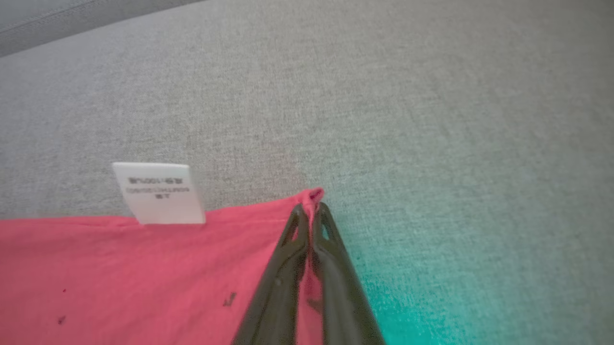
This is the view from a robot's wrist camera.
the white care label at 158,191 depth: 9 cm
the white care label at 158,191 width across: 3 cm
